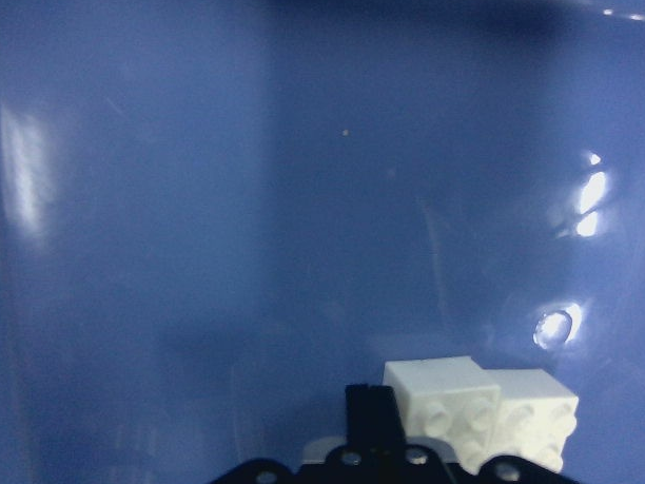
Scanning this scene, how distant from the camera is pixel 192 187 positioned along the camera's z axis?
131mm

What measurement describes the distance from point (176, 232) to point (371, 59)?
71mm

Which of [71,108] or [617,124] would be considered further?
[617,124]

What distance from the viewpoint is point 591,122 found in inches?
6.30

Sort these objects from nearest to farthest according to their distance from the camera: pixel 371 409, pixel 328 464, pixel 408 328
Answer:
pixel 328 464 < pixel 371 409 < pixel 408 328

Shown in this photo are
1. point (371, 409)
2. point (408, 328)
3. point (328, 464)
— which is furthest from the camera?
point (408, 328)

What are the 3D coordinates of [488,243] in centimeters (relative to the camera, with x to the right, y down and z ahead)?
(5.5, 0.0, 16.2)

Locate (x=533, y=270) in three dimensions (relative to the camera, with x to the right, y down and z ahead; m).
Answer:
(0.074, 0.010, 0.170)

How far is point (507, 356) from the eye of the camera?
0.178 metres

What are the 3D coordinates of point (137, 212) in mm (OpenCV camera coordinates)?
(-48, -8, 129)

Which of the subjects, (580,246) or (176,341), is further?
(580,246)

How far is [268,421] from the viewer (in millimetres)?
157

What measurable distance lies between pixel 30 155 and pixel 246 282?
63mm

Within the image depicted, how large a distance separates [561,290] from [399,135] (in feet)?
0.286

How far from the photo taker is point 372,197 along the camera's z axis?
146 millimetres

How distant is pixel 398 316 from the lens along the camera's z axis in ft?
0.526

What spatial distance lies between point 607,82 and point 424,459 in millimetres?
132

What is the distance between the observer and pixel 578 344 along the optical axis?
7.32 inches

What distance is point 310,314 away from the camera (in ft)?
0.496

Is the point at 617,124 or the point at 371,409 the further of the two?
the point at 617,124

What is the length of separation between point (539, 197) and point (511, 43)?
0.050 m

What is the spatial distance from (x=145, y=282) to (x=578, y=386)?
167 mm

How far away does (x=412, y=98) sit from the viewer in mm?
141
